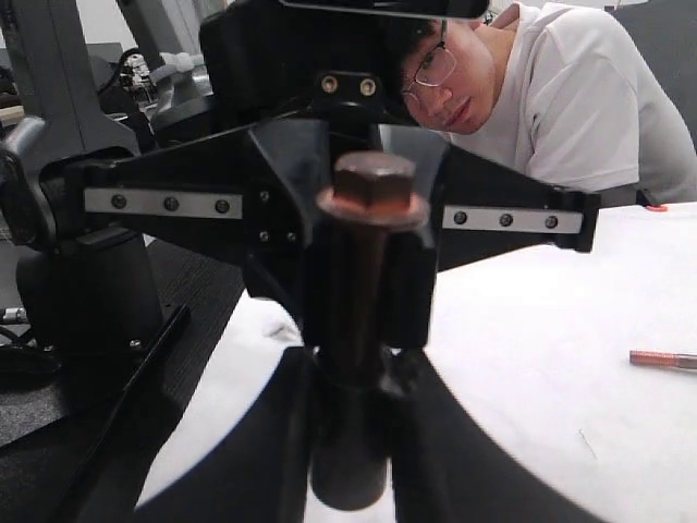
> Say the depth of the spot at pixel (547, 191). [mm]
181
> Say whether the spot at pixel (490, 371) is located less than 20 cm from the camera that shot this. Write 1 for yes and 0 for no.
0
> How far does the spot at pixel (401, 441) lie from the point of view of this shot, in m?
0.092
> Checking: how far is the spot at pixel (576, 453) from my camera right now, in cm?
30.2
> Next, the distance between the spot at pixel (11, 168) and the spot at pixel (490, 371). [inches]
13.3
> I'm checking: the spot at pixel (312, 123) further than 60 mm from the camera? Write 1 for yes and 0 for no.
1
